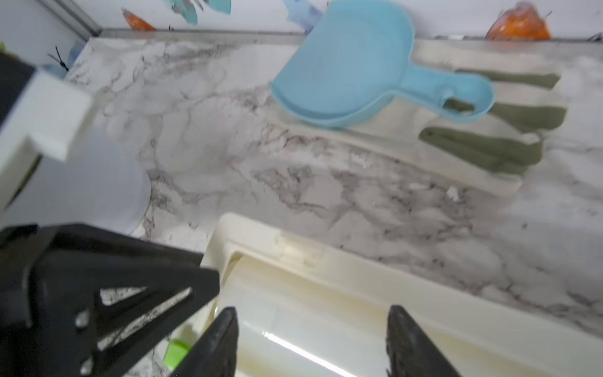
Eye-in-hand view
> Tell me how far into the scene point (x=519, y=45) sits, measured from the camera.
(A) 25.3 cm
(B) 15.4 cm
A
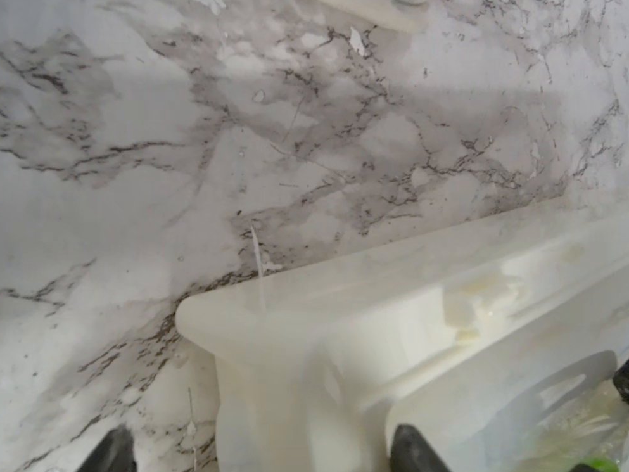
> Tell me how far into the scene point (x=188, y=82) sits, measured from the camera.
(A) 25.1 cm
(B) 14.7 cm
B
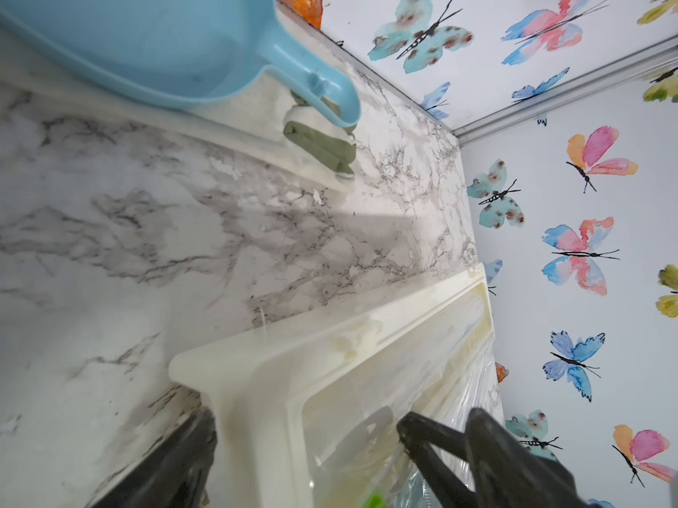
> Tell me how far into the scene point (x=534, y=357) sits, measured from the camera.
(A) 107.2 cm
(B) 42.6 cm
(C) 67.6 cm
C
